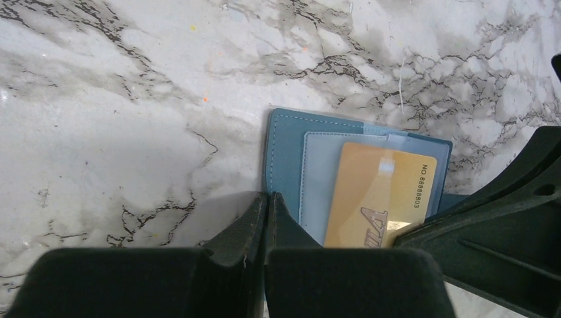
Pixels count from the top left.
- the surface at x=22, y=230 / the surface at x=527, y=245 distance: 0.230 m
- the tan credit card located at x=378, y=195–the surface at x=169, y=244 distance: 0.114 m
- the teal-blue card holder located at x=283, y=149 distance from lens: 0.155 m
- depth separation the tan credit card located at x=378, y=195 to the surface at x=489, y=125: 0.109 m
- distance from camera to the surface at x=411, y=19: 0.203 m
